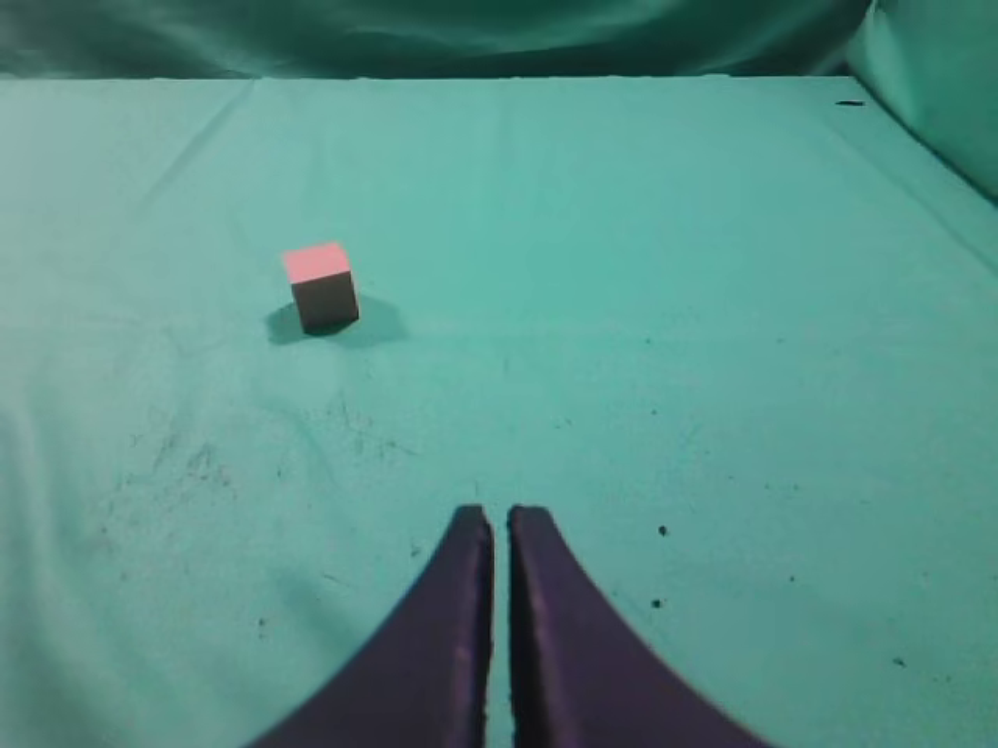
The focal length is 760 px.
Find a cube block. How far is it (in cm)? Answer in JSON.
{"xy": [320, 276], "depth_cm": 38.8}
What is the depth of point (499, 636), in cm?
11.3
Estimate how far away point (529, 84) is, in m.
0.654
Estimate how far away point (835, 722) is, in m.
0.232
